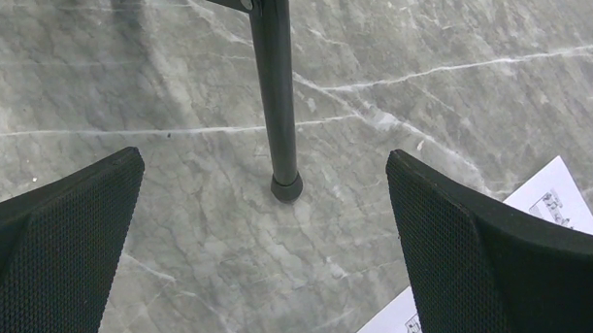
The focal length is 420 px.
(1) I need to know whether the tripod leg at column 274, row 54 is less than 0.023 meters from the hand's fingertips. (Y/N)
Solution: N.
